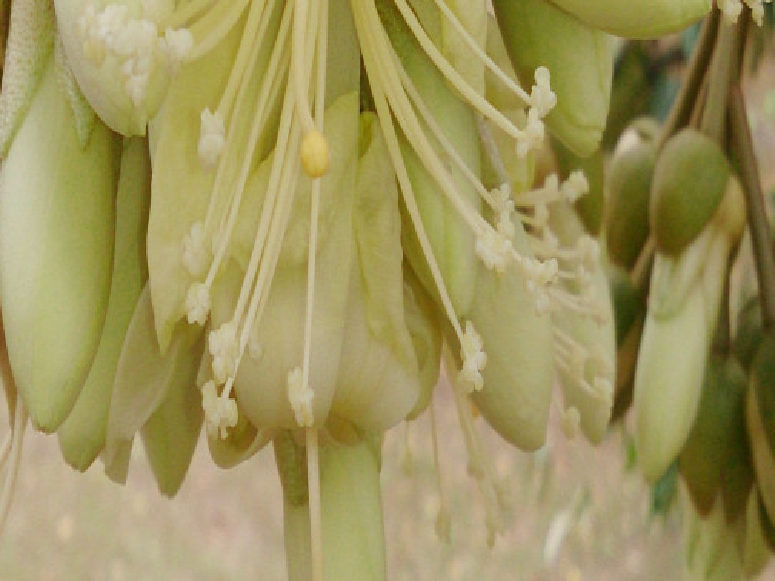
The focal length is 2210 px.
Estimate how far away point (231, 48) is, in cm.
19.9
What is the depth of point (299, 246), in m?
0.199
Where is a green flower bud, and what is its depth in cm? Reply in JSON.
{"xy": [48, 197], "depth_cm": 19.1}
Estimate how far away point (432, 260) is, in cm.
19.9
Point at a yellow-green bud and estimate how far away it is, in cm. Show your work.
Pixel: (119, 308)
Edges: (82, 468), (145, 142)
Size in pixels = √((145 - 82)² + (468 - 142)²) = 332 px
Real size ≈ 3.0 cm
Distance = focal length · real size / size in pixels = 2210 · 3.0 / 332 = 20.0 cm
